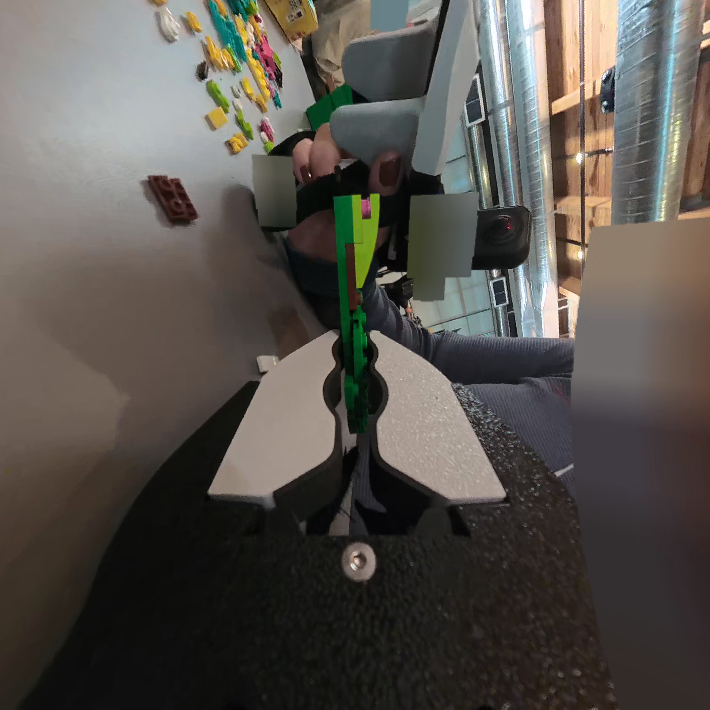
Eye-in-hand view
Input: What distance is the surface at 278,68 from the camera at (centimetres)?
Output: Close to 36 centimetres.
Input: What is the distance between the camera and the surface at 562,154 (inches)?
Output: Looks like 171 inches.
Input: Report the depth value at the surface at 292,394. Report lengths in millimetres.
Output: About 90 millimetres from the camera.
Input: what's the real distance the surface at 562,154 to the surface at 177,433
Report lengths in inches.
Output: roughly 237 inches
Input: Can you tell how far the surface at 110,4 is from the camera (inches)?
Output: Somewhere near 5 inches.
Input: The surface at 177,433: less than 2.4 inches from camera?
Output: no
